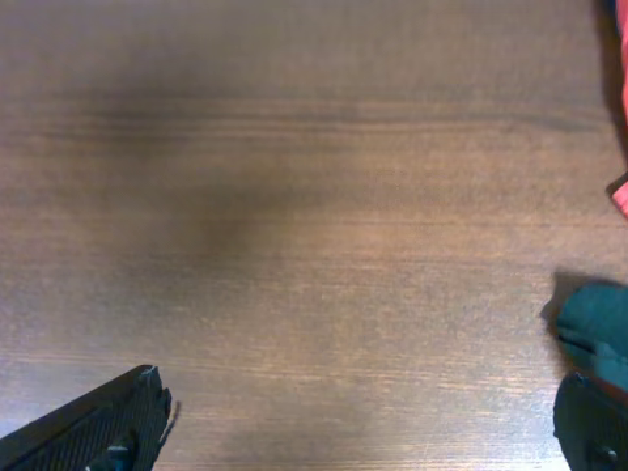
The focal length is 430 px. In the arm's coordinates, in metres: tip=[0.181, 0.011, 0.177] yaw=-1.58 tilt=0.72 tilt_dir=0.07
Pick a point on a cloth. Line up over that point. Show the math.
Cloth: at (627, 339)
Where the gripper would land: (380, 369)
Gap right in the picture ≈ 0.155 m
Gap up in the picture ≈ 0.018 m
Picture right, in the arm's axes = (cos(yaw), sin(yaw)) = (cos(-1.58), sin(-1.58)) = (-0.009, -1.000)
Picture up, in the arm's axes = (-sin(yaw), cos(yaw)) = (1.000, -0.009)
Move = gap right · picture right + gap up · picture up = 0.155 · (-0.009, -1.000) + 0.018 · (1.000, -0.009) = (0.017, -0.155) m
Goal = tip + move = (0.181, 0.011) + (0.017, -0.155) = (0.198, -0.144) m
Distance to move = √(0.017² + (-0.155)²) = 0.156 m
Lined up before moving (within 0.02 m)? 0.156 ≥ 0.02, so no
